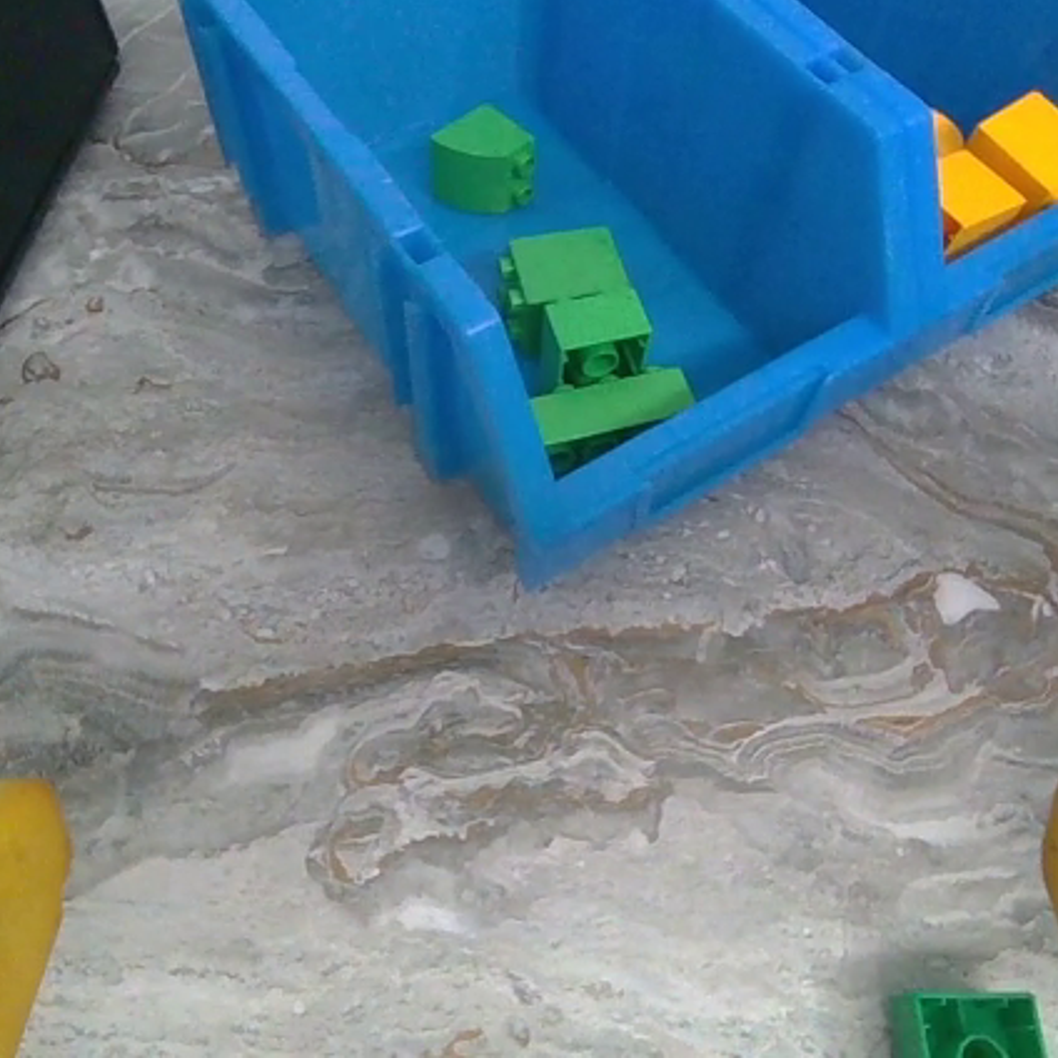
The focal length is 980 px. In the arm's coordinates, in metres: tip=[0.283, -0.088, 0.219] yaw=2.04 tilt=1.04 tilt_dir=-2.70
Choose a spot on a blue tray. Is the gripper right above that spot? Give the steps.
Blue tray: at (724, 111)
Going straight down, the gripper lands at: (516, 1012)
Gap right in the picture: about 0.068 m
Gap up in the picture: about 0.271 m
Picture right, in the arm's axes = (cos(yaw), sin(yaw)) = (cos(2.04), sin(2.04)) = (-0.452, 0.892)
Picture up, in the arm's axes = (-sin(yaw), cos(yaw)) = (-0.892, -0.452)
Move = gap right * picture right + gap up * picture up = 0.068 * (-0.452, 0.892) + 0.271 * (-0.892, -0.452) = (-0.272, -0.062) m
New position = tip + move = (0.283, -0.088) + (-0.272, -0.062) = (0.011, -0.150) m
Distance to move = sqrt((-0.272)^2 + (-0.062)^2) = 0.279 m
Lined up (within 0.02 m)? 0.279 >= 0.02, so no
